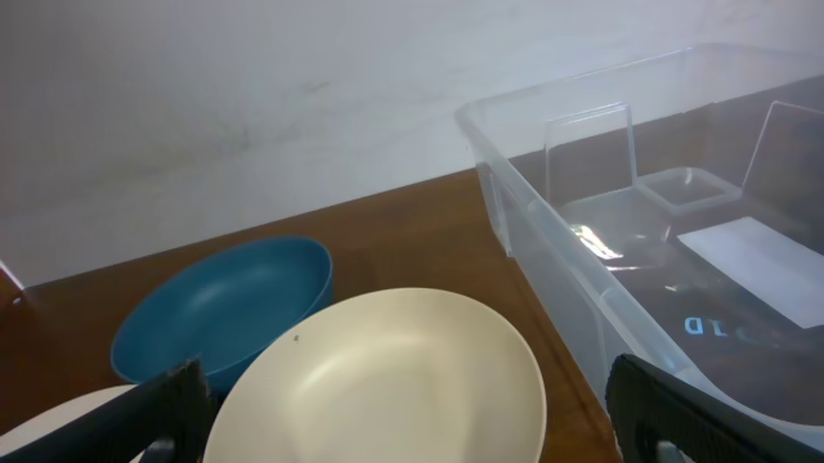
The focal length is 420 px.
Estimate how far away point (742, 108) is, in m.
0.387
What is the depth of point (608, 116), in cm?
43.8
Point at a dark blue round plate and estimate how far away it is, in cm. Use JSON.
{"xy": [220, 309], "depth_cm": 44.8}
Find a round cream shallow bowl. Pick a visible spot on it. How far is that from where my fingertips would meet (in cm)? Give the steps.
Where the fingertips would meet: at (409, 380), depth ≈ 9.5 cm
Round cream shallow bowl: at (393, 374), depth ≈ 31.8 cm
Ahead = object depth − fingertip depth = 31.8 − 9.5 = 22.3 cm
Right of the fingertips ≈ -1.5 cm
Down from the fingertips ≈ 7.5 cm
Total distance = √(ahead² + right² + down²) = √(22.3² + (-1.5)² + 7.5²) = 23.6 cm
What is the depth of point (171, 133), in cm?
54.1
